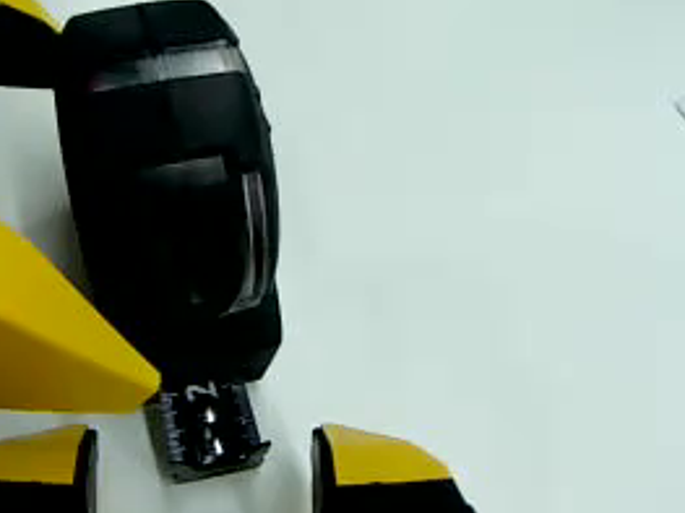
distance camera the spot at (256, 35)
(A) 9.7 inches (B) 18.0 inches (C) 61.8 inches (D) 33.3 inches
(A) 9.7 inches
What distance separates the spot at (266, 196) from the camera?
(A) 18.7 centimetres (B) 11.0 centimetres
(B) 11.0 centimetres
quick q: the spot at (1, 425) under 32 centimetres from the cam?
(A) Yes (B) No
(A) Yes
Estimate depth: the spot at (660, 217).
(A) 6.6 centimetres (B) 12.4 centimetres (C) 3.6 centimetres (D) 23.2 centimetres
(D) 23.2 centimetres
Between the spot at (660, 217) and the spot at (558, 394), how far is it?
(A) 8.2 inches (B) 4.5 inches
(B) 4.5 inches
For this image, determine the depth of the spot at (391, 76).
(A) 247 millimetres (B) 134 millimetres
(A) 247 millimetres
